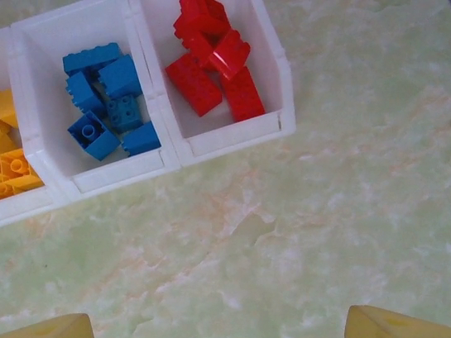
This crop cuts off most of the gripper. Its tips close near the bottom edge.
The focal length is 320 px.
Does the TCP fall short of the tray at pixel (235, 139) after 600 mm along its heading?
No
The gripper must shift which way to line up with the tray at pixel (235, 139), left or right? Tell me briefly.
For the tray at pixel (235, 139), it's right.
